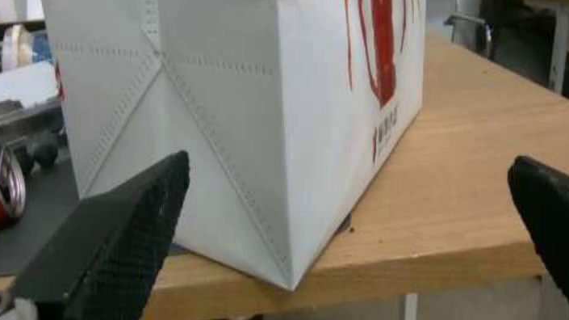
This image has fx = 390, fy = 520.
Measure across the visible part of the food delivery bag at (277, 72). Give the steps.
Real span ≈ 30.9 cm
Edges: (60, 72), (422, 72)
Apparent span = 422 - 60 = 362 px
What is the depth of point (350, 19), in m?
0.236
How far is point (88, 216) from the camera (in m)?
0.086
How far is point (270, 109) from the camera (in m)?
0.191
